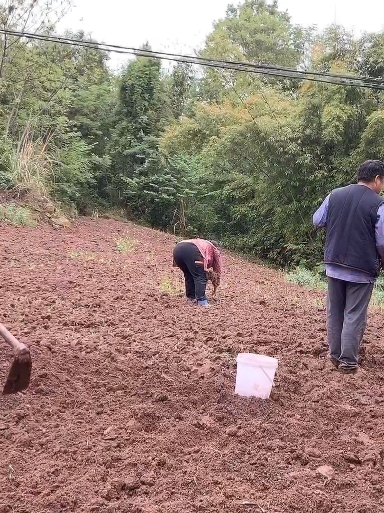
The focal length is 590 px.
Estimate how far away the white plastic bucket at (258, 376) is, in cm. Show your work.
Edges: (256, 353), (256, 397)
Real size ≈ 25.9 cm
Size in pixels = 397 - 353 = 44 px
Distance = focal length · real size / size in pixels = 590 · 25.9 / 44 = 347.3 cm
